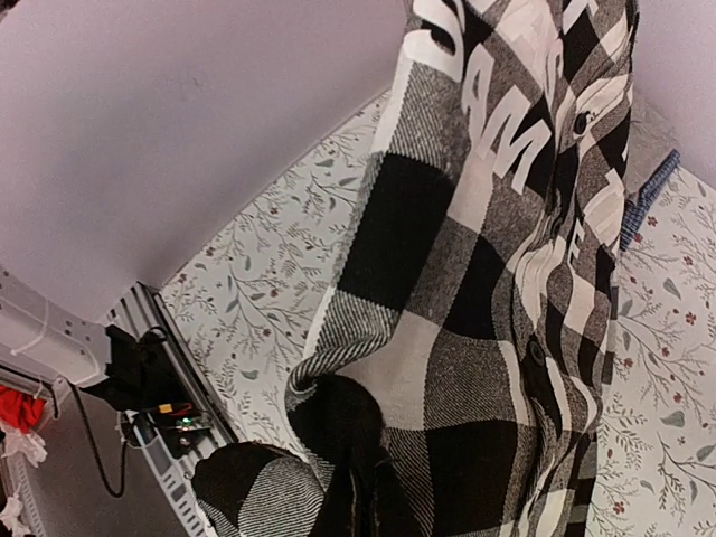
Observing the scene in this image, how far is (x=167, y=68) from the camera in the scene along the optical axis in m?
0.431

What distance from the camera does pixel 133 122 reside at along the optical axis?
1.462 feet

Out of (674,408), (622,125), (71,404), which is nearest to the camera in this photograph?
(622,125)

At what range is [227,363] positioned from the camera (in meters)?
0.476

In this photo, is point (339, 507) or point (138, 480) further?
point (138, 480)

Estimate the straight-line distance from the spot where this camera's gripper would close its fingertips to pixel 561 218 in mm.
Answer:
125

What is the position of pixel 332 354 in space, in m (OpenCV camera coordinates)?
(-0.006, 0.021, 0.089)

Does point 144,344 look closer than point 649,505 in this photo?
No

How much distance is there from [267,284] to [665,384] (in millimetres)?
521

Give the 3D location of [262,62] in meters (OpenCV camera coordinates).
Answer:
(-0.152, -0.318, 0.523)

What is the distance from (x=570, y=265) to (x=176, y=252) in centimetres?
60.5

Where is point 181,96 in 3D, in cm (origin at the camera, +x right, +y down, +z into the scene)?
(-25.7, -24.5, 47.2)

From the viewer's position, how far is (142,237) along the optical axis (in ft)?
1.836

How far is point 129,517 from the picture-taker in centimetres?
39.3

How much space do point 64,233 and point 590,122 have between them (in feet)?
2.075

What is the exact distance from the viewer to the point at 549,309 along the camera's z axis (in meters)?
0.150

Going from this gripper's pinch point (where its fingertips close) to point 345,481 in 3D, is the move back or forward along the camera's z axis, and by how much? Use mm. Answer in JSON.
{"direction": "back", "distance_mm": 19}

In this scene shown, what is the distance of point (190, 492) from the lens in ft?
1.304

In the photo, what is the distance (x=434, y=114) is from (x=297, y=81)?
0.583m

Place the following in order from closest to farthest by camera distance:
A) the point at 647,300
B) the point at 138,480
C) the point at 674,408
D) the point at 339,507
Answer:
the point at 339,507 → the point at 674,408 → the point at 647,300 → the point at 138,480

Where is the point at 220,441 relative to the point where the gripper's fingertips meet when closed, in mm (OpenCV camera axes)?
(-177, 168, 333)

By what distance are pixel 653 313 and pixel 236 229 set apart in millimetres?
602

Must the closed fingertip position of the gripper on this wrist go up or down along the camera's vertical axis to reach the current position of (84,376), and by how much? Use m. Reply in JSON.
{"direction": "down", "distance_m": 0.067}

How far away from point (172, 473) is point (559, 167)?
21.10 inches

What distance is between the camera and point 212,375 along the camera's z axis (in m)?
0.474

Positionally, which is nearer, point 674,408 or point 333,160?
point 674,408

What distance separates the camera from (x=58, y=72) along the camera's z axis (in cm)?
32.9
